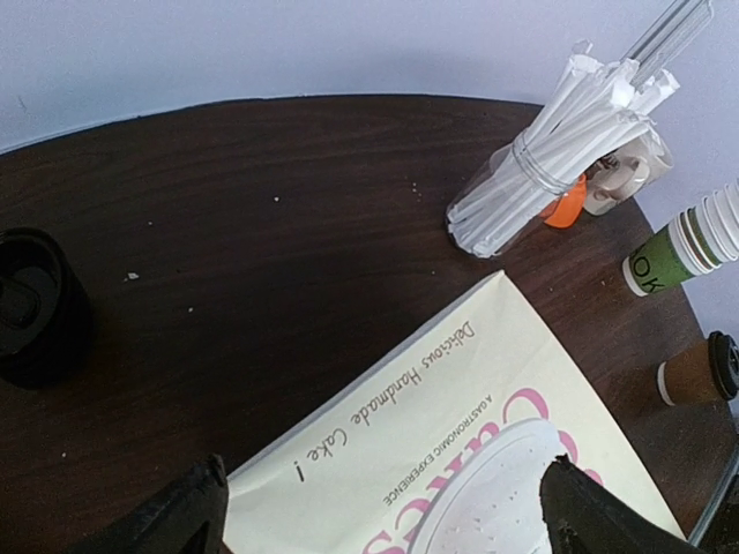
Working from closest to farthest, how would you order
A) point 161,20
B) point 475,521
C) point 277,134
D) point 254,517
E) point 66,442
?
1. point 254,517
2. point 475,521
3. point 66,442
4. point 161,20
5. point 277,134

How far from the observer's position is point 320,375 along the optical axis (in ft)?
0.912

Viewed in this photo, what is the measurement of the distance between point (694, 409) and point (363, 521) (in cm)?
56.0

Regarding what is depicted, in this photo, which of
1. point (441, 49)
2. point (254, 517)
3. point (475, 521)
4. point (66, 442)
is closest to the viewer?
point (254, 517)

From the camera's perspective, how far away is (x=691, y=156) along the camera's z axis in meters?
0.512

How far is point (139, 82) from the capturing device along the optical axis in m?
0.287

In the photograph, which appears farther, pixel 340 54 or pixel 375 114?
pixel 375 114

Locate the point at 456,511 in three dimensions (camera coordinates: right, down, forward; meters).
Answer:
(0.037, 0.109, 0.166)

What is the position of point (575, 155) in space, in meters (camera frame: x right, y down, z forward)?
(0.144, -0.098, 0.251)

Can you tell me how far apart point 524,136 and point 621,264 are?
322 mm

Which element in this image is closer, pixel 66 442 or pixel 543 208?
pixel 66 442

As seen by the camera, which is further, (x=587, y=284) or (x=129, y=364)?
(x=587, y=284)

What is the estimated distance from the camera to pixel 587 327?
0.400 metres

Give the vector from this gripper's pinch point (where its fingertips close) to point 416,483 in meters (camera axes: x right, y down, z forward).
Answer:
(0.016, 0.039, 0.073)

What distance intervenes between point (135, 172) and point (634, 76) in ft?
1.311

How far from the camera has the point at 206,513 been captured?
81mm

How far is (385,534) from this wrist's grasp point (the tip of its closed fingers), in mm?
81

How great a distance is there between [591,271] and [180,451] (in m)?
0.478

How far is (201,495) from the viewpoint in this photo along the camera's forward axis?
0.260 feet

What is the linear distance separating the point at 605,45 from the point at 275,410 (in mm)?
710

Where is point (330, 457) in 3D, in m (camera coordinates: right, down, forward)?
(-0.022, 0.074, 0.158)

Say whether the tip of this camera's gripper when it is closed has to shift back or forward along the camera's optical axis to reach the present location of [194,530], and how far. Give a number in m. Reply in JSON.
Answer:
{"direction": "back", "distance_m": 0.017}

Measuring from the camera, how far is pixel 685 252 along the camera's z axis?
14.64 inches

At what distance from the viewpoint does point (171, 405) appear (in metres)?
0.231

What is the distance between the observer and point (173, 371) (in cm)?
24.1

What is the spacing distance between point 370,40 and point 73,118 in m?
0.322

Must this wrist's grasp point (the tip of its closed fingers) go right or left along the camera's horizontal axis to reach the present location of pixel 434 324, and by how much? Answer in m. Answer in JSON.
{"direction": "right", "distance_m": 0.028}
